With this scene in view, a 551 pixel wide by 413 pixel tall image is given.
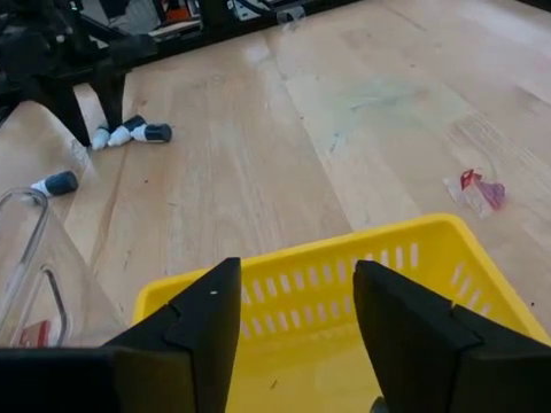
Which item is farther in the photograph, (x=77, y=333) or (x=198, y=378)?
(x=77, y=333)

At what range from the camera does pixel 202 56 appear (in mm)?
568

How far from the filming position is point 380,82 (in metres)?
0.392

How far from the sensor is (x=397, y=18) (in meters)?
0.511

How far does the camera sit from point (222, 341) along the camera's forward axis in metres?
0.078

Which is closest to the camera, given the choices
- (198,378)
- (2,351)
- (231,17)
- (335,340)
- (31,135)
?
(2,351)

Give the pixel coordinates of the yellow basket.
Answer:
(346, 286)

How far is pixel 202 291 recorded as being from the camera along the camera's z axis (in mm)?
80

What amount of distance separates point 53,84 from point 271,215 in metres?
0.290

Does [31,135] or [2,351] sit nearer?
[2,351]

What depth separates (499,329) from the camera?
6.6cm

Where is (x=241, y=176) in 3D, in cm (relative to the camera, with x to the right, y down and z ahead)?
(-3.0, -2.6, 32.3)

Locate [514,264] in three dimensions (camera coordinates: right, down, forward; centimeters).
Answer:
(13.3, 3.2, 21.1)

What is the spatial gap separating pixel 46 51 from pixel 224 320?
35.1cm

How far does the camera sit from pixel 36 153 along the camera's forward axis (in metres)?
0.445

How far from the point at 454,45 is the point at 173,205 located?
1.158 feet

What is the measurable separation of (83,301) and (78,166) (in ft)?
0.653

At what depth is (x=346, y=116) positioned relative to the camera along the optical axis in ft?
1.177
